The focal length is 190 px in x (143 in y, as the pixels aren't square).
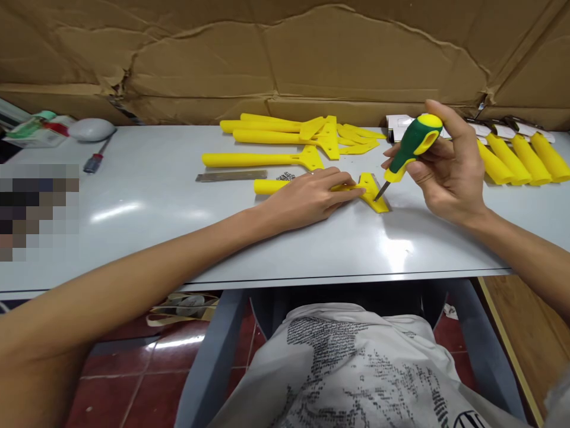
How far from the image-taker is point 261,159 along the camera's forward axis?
348 millimetres

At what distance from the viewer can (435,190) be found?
0.148m

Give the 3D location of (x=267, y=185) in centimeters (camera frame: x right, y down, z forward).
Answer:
(-2.1, -5.1, 28.4)

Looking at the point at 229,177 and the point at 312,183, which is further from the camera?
the point at 229,177

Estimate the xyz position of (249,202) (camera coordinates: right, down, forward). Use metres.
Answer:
(-0.049, -0.023, 0.328)

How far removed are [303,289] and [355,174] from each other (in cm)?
40.8

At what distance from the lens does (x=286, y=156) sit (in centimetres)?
34.1

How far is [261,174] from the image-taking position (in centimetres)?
34.6

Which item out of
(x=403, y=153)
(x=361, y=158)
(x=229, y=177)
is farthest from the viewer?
(x=229, y=177)

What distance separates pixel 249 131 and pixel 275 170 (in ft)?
0.341

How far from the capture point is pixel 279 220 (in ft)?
0.798

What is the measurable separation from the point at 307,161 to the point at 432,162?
201 mm

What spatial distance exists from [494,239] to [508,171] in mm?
188

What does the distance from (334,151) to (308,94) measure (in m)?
0.155

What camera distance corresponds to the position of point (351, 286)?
0.446 metres

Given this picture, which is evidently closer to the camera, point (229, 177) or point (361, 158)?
point (361, 158)

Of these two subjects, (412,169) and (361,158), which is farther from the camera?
(361,158)

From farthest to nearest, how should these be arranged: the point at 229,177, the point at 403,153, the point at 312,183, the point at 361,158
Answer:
the point at 229,177, the point at 361,158, the point at 312,183, the point at 403,153

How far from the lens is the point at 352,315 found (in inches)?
14.24

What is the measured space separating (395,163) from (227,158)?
10.75 inches

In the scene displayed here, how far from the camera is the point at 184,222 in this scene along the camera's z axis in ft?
1.115

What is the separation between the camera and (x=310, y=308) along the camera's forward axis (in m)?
0.439

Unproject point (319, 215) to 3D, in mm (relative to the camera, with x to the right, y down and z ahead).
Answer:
(42, 3, 241)
